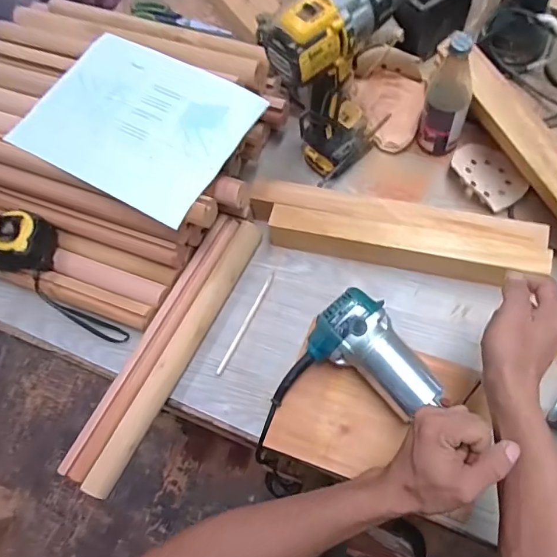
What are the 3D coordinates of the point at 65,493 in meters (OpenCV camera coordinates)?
(-0.650, 0.677, 1.421)

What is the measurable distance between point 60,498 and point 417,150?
143.3 centimetres

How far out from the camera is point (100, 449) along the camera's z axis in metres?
0.56

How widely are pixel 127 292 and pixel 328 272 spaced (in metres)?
0.32

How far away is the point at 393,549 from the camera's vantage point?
1.718 ft

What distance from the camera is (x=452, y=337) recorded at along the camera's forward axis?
574 millimetres

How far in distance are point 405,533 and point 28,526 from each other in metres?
1.15

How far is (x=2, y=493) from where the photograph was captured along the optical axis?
4.664 feet

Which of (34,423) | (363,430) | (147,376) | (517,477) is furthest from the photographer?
(34,423)

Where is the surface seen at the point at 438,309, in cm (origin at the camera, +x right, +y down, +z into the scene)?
(22.3, 4.5, 59.8)

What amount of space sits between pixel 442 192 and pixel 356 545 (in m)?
0.51

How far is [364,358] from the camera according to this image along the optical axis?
50.4 centimetres

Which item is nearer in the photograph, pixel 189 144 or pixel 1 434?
pixel 189 144

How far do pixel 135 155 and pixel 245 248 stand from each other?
18.2 cm

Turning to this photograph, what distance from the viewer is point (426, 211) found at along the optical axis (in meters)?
0.61

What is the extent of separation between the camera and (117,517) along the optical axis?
1372 mm

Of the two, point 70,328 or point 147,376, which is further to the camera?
point 70,328

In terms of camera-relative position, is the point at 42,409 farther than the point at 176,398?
Yes

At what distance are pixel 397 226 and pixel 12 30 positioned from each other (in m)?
0.63

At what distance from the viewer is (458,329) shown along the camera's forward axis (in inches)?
22.79

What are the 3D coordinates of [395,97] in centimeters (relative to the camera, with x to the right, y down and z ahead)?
(19.5, -28.5, 75.6)

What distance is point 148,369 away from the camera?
23.41 inches

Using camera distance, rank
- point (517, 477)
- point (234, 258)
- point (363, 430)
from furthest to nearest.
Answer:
point (234, 258), point (363, 430), point (517, 477)
